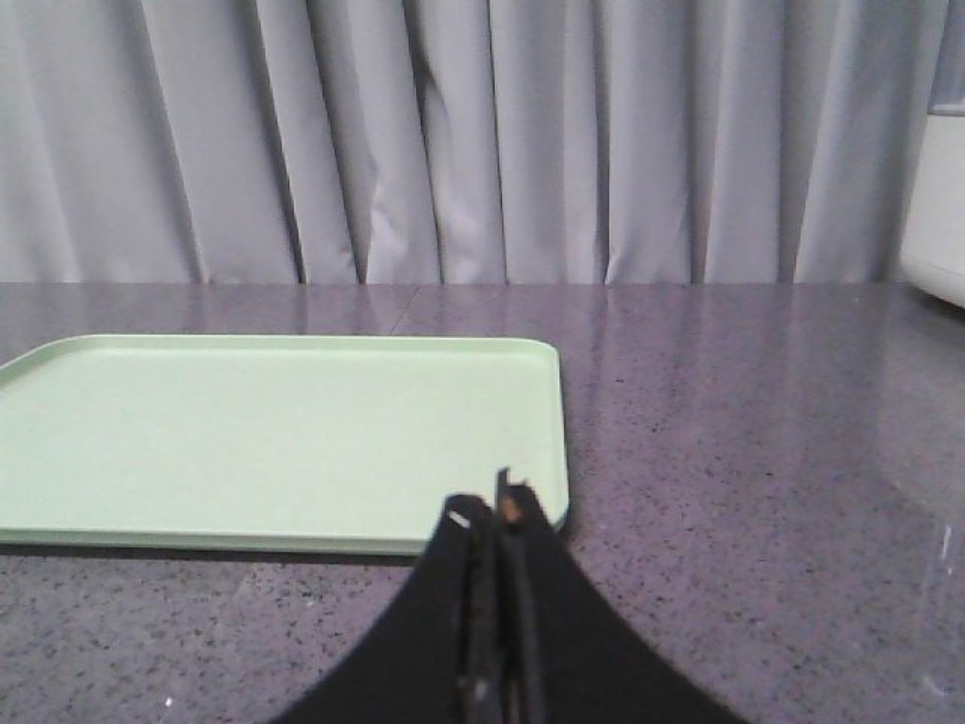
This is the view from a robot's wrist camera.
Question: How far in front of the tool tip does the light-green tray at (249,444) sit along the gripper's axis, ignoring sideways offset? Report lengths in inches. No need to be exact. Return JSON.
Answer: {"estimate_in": 10}

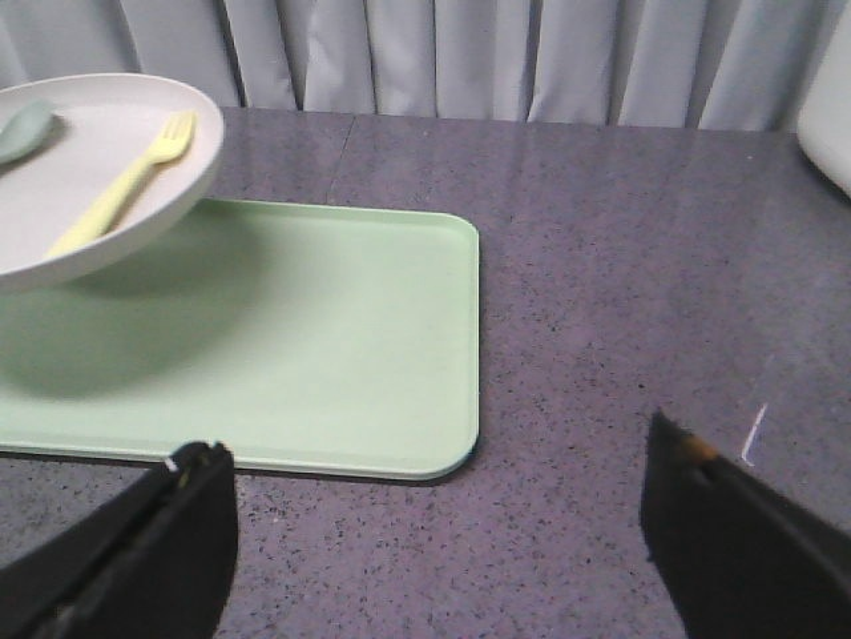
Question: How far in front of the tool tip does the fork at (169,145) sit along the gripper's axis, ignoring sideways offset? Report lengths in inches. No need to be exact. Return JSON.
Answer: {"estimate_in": 14}

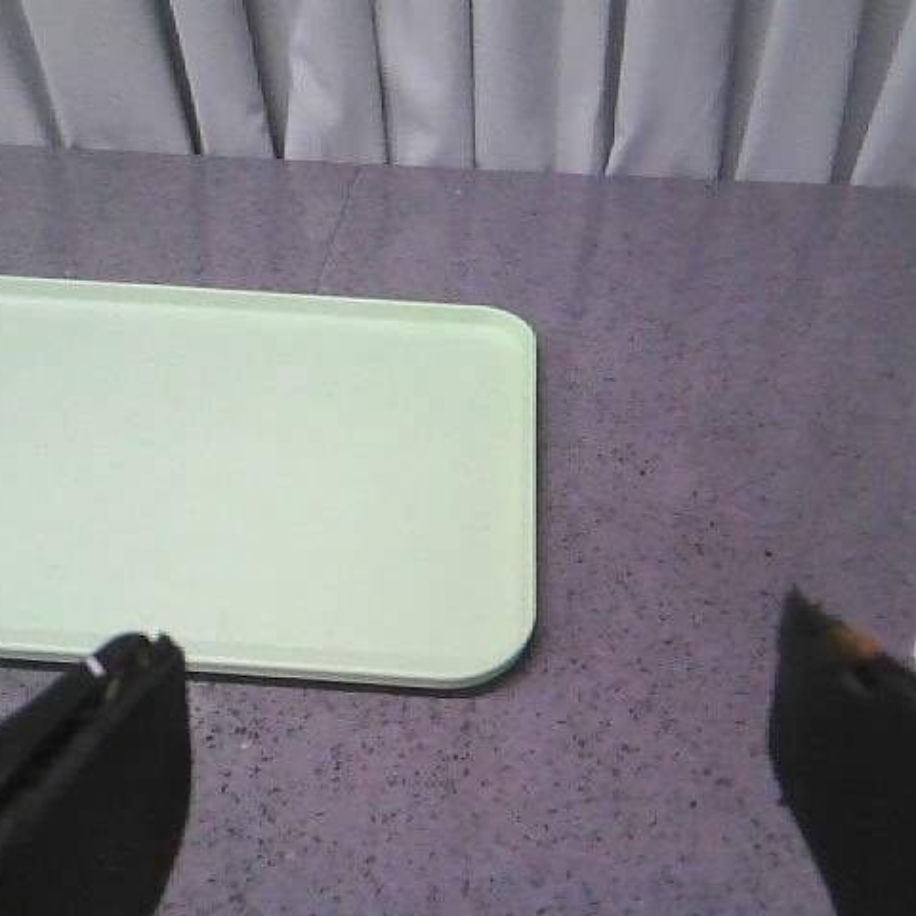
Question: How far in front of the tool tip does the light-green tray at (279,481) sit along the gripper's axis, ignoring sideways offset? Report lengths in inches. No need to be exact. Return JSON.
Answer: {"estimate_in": 12}

